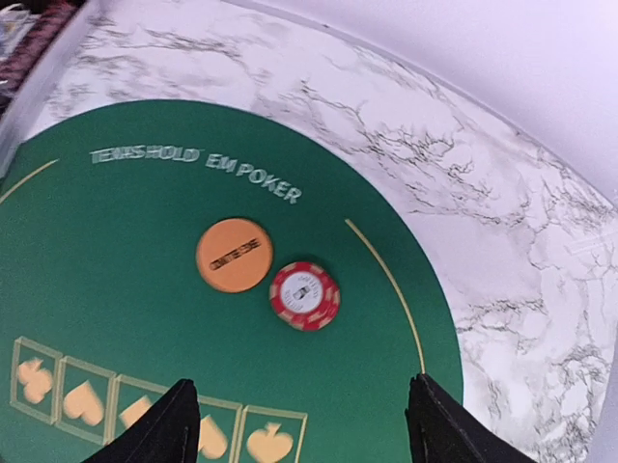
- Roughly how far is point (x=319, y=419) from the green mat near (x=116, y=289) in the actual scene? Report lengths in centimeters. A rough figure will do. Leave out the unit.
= 17
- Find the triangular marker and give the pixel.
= not in this picture
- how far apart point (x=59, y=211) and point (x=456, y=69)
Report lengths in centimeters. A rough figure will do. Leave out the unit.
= 38
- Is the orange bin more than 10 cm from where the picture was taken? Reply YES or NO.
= orange bin not found
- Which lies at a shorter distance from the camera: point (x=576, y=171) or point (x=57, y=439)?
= point (x=57, y=439)
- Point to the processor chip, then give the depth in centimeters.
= not in frame
